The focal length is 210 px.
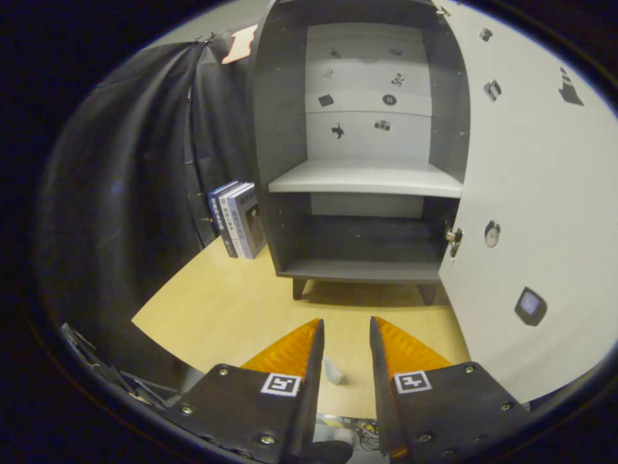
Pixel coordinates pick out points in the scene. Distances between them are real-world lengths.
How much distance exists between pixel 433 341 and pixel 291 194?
18.68 inches

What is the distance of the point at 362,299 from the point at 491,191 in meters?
0.387

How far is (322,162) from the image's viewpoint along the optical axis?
0.496m

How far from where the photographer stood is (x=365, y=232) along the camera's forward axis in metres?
0.540

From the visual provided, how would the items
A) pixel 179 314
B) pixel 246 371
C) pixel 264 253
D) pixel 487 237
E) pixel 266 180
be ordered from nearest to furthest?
1. pixel 246 371
2. pixel 487 237
3. pixel 266 180
4. pixel 179 314
5. pixel 264 253

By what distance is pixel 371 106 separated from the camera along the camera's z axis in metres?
0.440

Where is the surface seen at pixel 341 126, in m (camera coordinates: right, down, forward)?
(0.072, -0.321, 0.490)

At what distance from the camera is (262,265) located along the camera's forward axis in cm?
63.9

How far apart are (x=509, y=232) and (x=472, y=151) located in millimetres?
159

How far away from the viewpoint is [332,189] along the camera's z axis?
324 mm

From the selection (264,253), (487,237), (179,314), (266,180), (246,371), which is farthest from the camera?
(264,253)

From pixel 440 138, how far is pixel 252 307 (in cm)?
65.0

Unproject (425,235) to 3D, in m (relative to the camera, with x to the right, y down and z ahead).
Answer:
(0.302, 0.009, 0.492)

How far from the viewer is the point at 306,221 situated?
0.585 metres

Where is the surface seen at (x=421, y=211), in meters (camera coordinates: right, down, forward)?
(0.346, -0.079, 0.583)

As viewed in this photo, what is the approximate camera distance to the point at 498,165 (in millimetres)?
168

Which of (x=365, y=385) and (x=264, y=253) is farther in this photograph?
(x=264, y=253)

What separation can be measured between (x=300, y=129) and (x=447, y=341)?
0.654 meters

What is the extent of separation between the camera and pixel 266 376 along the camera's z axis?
6.7 cm

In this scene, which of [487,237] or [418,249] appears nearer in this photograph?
[487,237]

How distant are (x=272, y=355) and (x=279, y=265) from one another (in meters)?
0.329

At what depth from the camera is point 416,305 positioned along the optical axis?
416 millimetres

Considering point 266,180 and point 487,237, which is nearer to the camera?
point 487,237
